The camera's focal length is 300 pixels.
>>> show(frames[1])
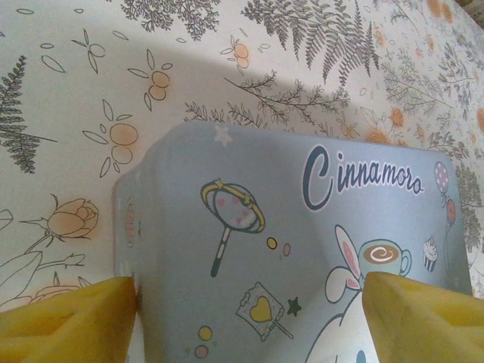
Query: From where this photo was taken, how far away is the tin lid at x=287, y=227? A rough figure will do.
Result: 9 cm
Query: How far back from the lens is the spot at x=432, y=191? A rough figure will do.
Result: 15 cm
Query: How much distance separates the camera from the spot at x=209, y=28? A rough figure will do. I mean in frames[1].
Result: 18 cm
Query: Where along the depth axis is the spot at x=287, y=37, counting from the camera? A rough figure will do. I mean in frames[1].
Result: 22 cm
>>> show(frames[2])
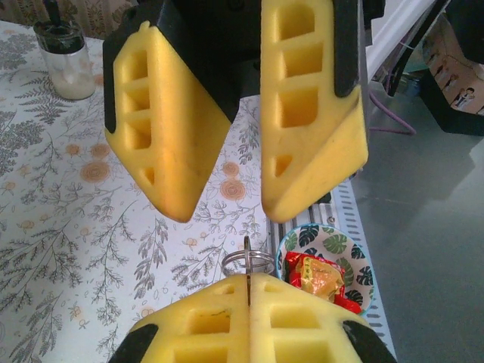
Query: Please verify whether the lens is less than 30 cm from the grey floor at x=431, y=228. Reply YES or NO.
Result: NO
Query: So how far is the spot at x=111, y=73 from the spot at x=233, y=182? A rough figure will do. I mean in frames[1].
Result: 10 cm
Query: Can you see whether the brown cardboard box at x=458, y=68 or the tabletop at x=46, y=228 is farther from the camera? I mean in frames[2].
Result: The brown cardboard box
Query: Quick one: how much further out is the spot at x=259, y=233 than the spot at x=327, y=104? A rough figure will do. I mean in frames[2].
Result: 35 cm
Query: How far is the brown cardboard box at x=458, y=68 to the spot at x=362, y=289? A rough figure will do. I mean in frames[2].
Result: 50 cm
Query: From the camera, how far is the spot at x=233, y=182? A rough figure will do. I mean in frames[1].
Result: 8 cm
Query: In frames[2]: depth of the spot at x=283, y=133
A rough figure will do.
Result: 8 cm
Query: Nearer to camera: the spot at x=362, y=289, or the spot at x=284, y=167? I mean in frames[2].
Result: The spot at x=284, y=167
